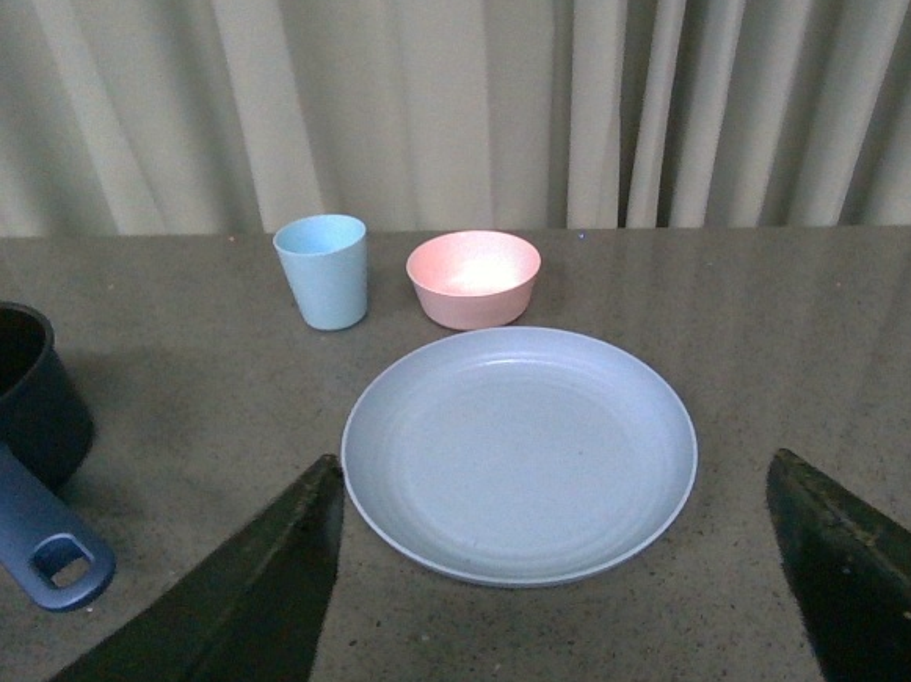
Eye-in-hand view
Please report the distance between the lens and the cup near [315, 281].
514mm

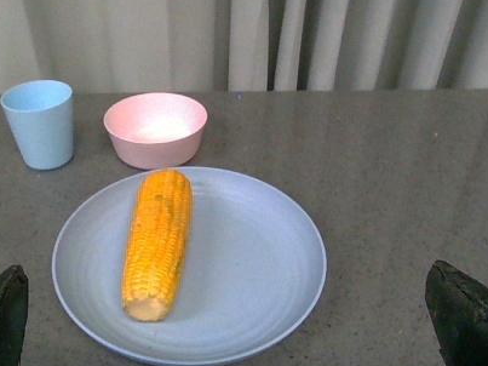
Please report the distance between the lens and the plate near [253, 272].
408mm

